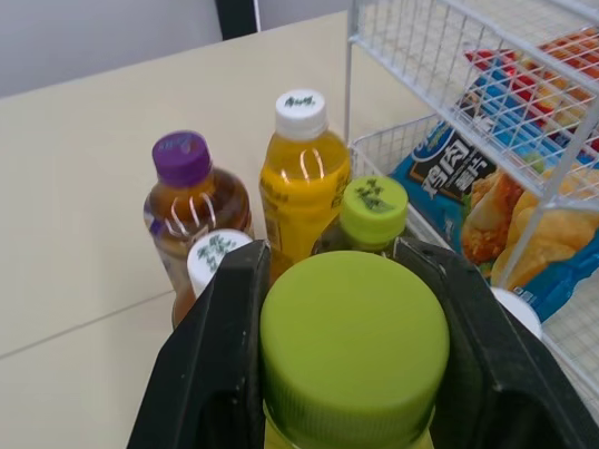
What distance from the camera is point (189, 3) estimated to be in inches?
28.46

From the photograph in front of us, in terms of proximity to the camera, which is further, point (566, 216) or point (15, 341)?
point (15, 341)

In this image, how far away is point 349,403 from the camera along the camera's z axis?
6.1 cm

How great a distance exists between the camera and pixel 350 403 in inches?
2.41

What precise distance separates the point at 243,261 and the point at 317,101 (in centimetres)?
18.2

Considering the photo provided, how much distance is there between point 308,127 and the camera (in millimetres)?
243

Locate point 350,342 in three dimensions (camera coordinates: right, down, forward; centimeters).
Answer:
(0.8, 1.8, 6.8)

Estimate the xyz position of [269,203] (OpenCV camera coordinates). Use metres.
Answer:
(-0.019, -0.013, 0.275)

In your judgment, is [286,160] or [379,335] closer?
[379,335]

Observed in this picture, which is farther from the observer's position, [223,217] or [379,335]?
[223,217]

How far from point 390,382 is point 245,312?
0.024 metres

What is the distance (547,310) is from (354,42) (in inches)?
8.51

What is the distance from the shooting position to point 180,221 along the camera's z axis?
24.0 cm

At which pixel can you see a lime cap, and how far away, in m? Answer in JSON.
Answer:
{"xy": [354, 345], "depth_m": 0.068}

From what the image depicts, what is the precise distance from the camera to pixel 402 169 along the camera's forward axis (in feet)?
1.185

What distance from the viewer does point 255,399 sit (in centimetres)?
6.4

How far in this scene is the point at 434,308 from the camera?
7.2 centimetres
